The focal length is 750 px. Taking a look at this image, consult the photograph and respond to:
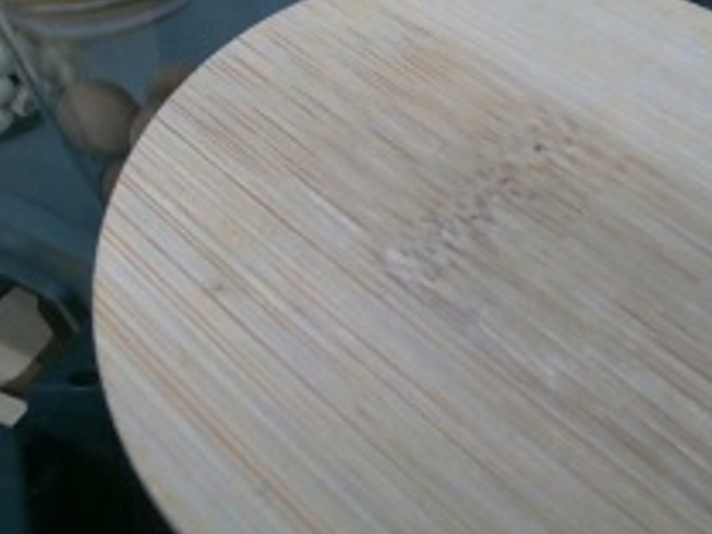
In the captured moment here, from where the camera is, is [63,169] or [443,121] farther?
[63,169]

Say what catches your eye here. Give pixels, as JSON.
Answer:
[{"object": "round bamboo-lidded glass jar", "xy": [528, 323]}]

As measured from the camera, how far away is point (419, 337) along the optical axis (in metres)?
0.07

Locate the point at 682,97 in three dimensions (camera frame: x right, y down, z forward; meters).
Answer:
(0.035, -0.018, 0.077)

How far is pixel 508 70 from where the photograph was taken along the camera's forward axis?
0.264ft

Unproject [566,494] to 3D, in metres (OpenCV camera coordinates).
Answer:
(0.017, 0.018, 0.060)

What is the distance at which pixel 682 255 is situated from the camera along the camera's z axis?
68 mm

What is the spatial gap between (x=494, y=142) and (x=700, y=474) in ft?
0.12

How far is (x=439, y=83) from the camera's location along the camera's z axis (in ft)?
0.26

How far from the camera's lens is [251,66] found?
0.08m

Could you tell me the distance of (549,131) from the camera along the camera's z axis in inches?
2.99

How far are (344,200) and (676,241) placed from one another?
0.03 meters

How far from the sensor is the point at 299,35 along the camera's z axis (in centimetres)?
8.5

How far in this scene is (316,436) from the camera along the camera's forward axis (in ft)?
0.21

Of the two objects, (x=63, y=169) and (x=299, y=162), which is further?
(x=63, y=169)

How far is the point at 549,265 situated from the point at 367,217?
0.02 m

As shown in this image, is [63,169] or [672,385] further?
[63,169]
